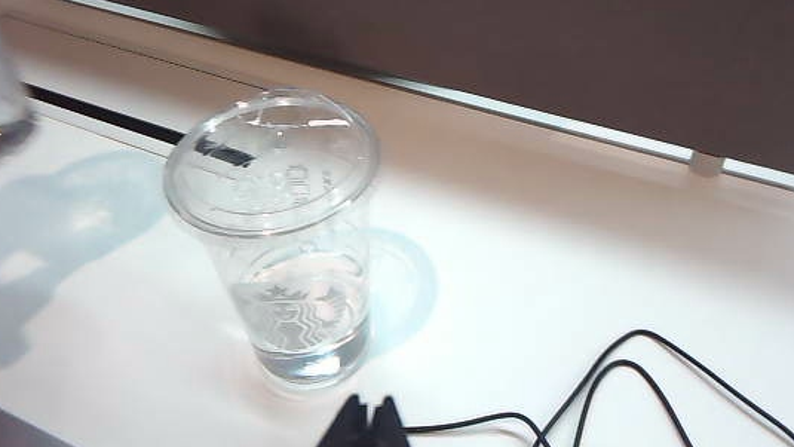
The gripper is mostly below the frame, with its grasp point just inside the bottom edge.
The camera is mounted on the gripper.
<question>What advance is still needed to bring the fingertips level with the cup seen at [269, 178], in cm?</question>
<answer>18.6 cm or so.</answer>
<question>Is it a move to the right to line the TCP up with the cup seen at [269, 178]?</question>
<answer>Nope</answer>
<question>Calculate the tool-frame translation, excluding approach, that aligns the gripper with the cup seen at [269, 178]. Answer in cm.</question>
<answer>Move 6.9 cm left and 8.0 cm down.</answer>
